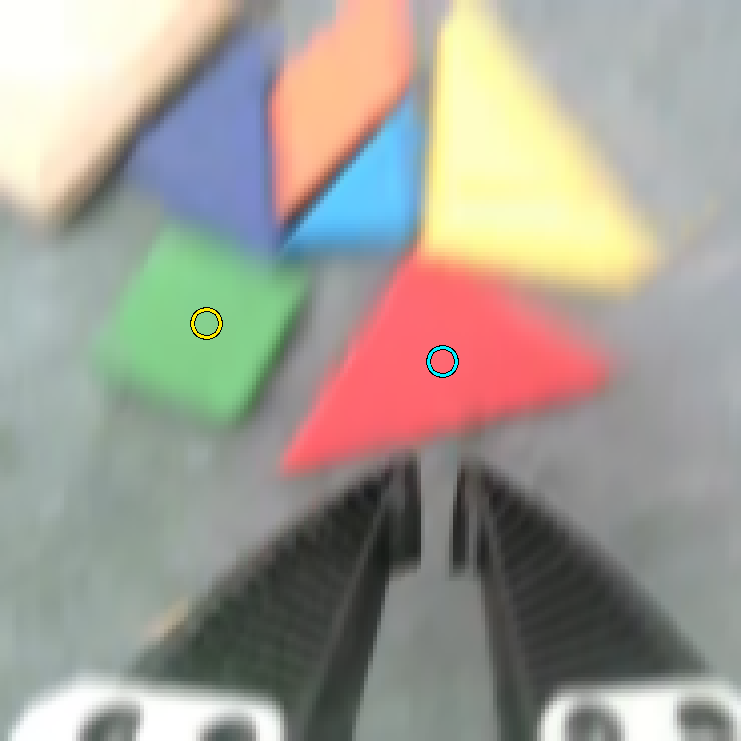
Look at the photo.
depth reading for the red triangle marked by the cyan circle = 7.0 inches.
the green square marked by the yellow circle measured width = 1.4 inches.
